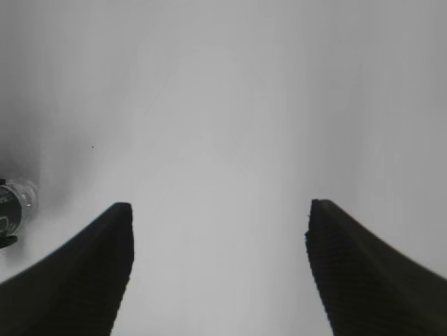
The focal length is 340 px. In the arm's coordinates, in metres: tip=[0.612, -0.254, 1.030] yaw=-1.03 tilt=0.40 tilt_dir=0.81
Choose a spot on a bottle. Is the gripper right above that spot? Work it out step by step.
Bottle: pixel (13, 206)
Where the gripper would land: (243, 168)
Gap right in the picture ≈ -0.238 m
Gap up in the picture ≈ -0.038 m
Picture right, in the arm's axes = (cos(yaw), sin(yaw)) = (cos(-1.03), sin(-1.03)) = (0.515, -0.857)
Picture up, in the arm's axes = (-sin(yaw), cos(yaw)) = (0.857, 0.515)
Move = gap right × picture right + gap up × picture up = -0.238 × (0.515, -0.857) + (-0.038) × (0.857, 0.515) = (-0.155, 0.184) m
New position = tip + move = (0.612, -0.254) + (-0.155, 0.184) = (0.457, -0.070) m
Distance to move = √((-0.155)² + 0.184²) = 0.241 m
Lined up (within 0.02 m)? 0.241 ≥ 0.02, so no
